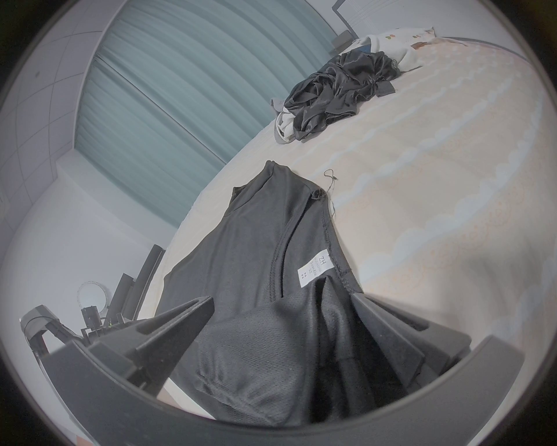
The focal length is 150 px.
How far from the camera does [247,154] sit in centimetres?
76.4

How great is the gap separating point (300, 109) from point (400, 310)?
0.37 m

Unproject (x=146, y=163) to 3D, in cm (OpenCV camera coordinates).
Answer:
(-172.0, -77.4, 148.9)

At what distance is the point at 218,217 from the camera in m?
0.41

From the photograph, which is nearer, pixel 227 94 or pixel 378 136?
pixel 378 136

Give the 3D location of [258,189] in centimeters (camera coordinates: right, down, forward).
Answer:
(-3.8, -6.4, 28.2)

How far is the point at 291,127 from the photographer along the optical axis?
329mm

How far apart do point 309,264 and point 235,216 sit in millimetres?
207

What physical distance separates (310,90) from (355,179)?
0.28 metres

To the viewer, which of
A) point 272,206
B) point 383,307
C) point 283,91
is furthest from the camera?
point 283,91

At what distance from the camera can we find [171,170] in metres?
1.62

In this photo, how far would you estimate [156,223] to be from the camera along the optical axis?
81.84 inches

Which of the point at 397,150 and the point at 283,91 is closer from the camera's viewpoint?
the point at 397,150

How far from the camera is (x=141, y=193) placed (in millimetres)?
1780

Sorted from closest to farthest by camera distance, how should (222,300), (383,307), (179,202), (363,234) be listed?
(383,307) < (363,234) < (222,300) < (179,202)

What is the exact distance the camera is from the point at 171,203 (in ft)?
6.56

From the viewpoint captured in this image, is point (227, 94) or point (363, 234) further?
point (227, 94)

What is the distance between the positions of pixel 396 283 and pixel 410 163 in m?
0.11

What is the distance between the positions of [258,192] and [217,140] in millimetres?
1547

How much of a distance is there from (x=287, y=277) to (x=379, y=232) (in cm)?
8.7

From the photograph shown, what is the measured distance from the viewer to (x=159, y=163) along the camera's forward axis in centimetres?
152.4

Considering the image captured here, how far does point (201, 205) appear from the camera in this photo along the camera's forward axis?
33.51 inches

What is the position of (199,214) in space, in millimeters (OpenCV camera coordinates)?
(-396, -43, 705)
